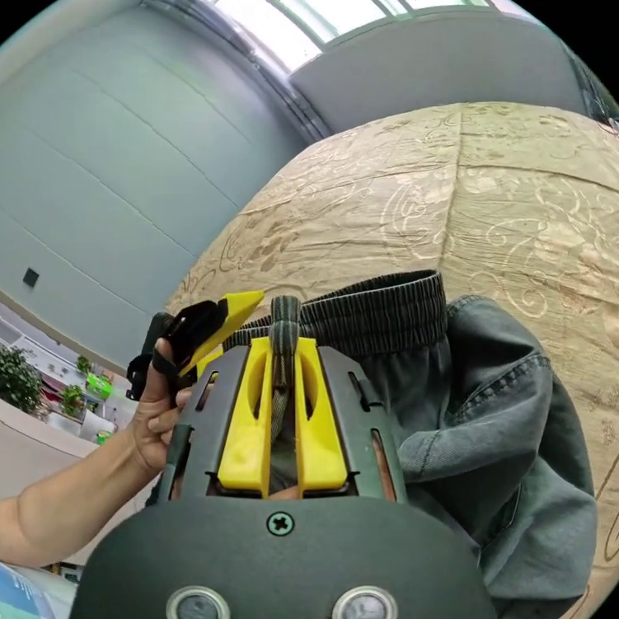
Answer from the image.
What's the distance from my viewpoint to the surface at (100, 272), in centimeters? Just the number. 139.0
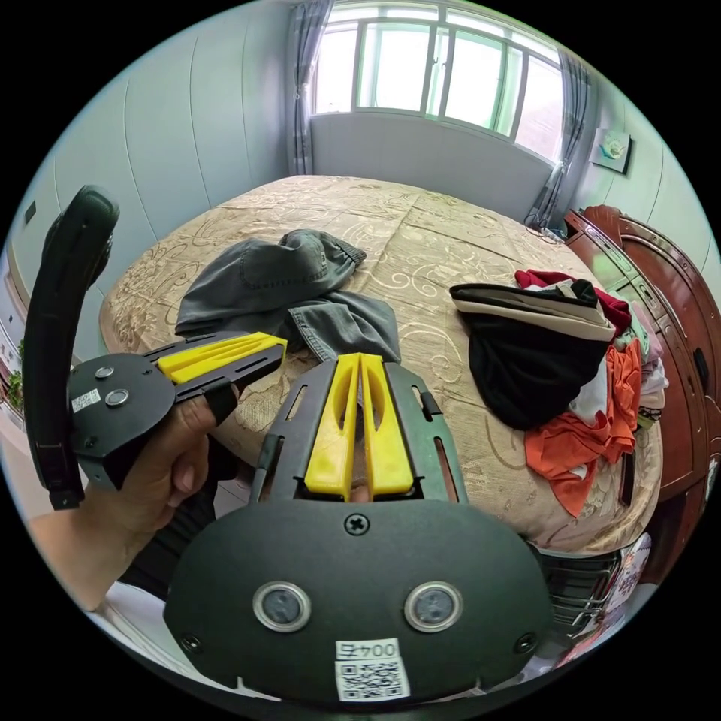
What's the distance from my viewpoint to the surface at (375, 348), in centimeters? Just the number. 38.5
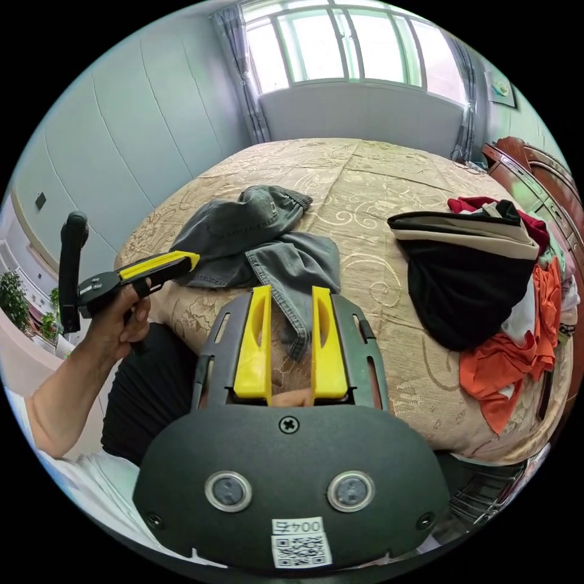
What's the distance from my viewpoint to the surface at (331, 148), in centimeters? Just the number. 101.5
